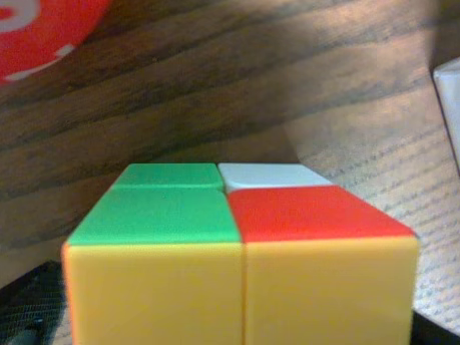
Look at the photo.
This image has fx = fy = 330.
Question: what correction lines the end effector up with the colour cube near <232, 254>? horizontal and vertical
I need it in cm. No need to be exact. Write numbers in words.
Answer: Right one centimetre, up four centimetres.

